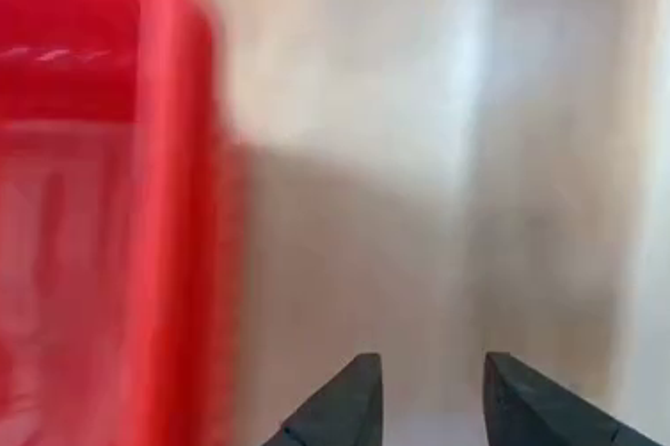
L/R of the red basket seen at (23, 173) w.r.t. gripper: Left.
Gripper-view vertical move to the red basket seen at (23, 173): Up.
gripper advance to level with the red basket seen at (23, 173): 59 mm.
